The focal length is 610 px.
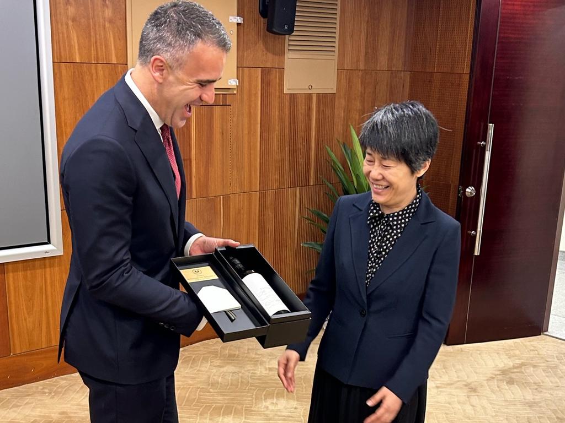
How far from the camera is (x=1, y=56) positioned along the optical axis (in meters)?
2.97

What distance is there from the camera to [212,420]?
10.4 ft

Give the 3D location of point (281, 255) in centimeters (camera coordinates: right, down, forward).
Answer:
(-1, 31, 431)

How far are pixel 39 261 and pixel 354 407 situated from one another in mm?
2180

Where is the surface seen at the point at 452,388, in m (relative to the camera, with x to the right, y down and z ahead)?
(1.00, 1.04, 3.58)

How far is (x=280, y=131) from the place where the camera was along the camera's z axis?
4.07 m

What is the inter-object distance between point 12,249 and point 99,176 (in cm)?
196

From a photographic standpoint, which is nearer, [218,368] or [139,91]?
[139,91]

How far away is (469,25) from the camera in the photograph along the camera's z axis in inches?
155

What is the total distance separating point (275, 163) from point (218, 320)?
2.51 metres

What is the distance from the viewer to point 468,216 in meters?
3.86

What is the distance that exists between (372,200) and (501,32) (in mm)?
2286

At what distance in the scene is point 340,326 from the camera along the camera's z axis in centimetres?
186

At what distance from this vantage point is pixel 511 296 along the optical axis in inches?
164

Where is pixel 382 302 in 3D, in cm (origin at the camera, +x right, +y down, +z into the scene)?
(29, 26, 178)

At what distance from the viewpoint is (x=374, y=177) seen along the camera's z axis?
5.76ft

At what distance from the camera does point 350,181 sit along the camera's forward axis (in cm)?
406

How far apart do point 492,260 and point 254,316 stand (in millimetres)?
2698

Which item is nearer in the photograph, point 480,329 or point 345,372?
point 345,372

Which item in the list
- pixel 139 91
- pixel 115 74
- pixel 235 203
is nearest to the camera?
pixel 139 91

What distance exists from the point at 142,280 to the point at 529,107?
119 inches

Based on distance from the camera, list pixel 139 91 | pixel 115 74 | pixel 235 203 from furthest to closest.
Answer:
pixel 235 203
pixel 115 74
pixel 139 91
